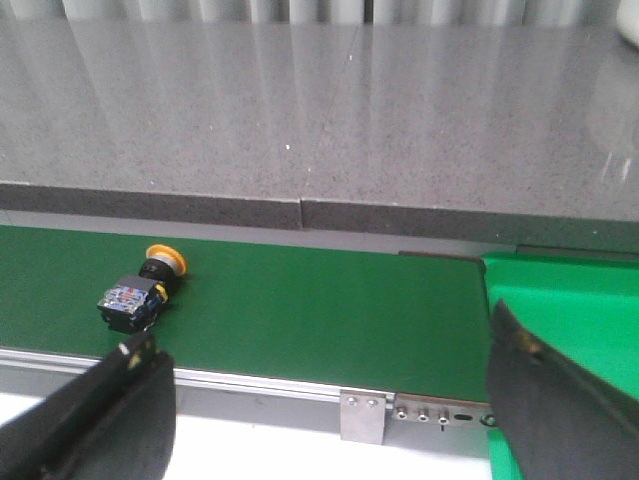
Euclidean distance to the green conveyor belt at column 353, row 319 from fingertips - 296 millimetres
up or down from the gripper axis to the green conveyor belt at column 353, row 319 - down
